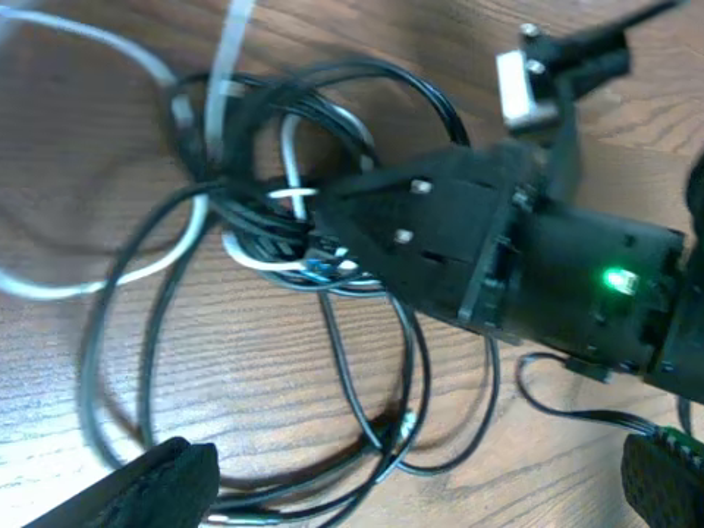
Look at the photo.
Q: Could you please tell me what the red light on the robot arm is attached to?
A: The lit light on the arm is green rather than red, and it is on the arm's dark cylindrical body.
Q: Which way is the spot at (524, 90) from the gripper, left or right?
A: right
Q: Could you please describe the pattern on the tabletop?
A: Brown wood grain
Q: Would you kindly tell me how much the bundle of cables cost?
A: I'm afraid the photo can't show what the cables cost.
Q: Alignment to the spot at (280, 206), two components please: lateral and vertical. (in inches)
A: Translate 2.4 inches left and 0.0 inches up.
